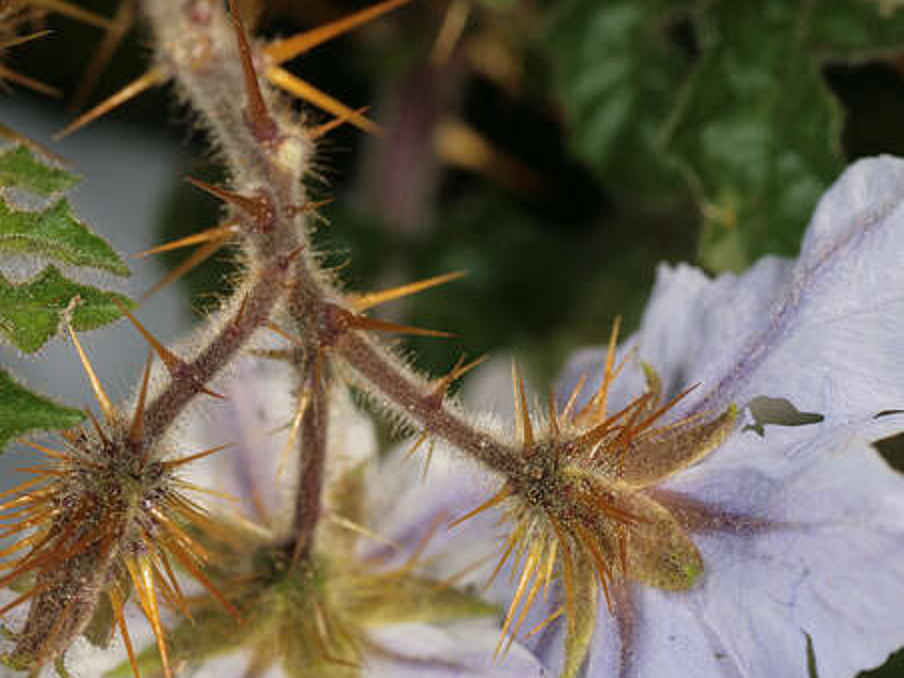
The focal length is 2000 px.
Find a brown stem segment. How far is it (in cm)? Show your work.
Pixel: (425, 405)
Endpoints: (339, 339), (519, 475)
Span in the image = √((519 - 339)² + (475 - 339)²) = 226 px
Real span ≈ 1.2 cm
Distance from the camera = focal length · real span / span in the image = 2000 · 1.2 / 226 = 10.6 cm
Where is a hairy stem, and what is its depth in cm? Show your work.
Pixel: (311, 465)
Endpoints: (303, 559), (321, 365)
Span in the image = √((321 - 303)² + (559 - 365)²) = 195 px
Real span ≈ 1.1 cm
Distance from the camera = focal length · real span / span in the image = 2000 · 1.1 / 195 = 11.3 cm
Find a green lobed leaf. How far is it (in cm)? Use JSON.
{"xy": [9, 305], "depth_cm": 10.0}
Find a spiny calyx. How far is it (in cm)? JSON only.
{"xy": [599, 503], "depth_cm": 10.4}
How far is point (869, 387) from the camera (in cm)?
10.6
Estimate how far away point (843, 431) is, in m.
0.10
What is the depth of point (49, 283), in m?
0.10
